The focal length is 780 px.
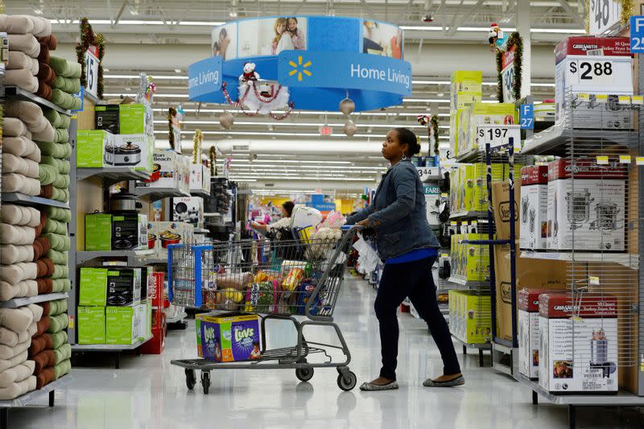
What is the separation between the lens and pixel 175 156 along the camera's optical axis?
7820mm

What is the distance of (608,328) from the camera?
3.63 metres

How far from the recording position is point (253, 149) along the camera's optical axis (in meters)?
24.3

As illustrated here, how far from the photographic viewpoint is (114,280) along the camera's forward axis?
5582 mm

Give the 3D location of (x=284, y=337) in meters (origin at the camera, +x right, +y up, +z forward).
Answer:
(-0.36, -1.20, 7.57)

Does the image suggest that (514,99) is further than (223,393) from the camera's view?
Yes

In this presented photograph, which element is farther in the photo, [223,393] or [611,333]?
[223,393]

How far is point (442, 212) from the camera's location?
806 cm

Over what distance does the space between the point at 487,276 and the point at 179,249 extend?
2375 mm

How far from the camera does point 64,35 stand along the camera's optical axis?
47.1 ft

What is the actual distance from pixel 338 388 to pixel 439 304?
3.76 m

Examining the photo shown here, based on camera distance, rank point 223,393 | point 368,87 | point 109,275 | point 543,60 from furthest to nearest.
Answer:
1. point 543,60
2. point 368,87
3. point 109,275
4. point 223,393

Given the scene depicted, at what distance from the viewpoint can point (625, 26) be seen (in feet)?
12.4

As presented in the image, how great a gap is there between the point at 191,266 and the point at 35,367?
1263 mm

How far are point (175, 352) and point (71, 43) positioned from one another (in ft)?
32.3

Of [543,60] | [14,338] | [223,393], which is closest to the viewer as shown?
[14,338]

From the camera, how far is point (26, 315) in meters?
3.50

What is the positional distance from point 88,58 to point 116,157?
31.3 inches

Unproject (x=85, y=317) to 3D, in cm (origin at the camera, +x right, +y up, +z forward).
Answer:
(-170, -74, 561)

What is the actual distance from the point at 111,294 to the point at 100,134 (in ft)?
3.82

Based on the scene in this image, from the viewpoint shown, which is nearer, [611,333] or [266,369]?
[611,333]

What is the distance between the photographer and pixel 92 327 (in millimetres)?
5609

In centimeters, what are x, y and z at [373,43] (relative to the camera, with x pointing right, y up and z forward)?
(45, 150, 684)
